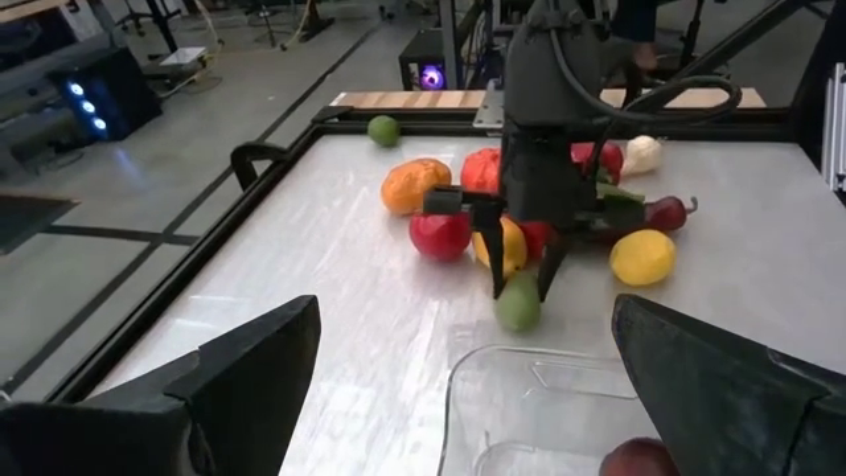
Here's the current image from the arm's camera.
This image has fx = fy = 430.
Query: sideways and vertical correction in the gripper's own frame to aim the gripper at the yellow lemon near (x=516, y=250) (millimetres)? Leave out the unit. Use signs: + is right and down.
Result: 74, 92
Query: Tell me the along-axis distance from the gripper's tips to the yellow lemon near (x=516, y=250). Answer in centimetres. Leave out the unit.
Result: 28.8
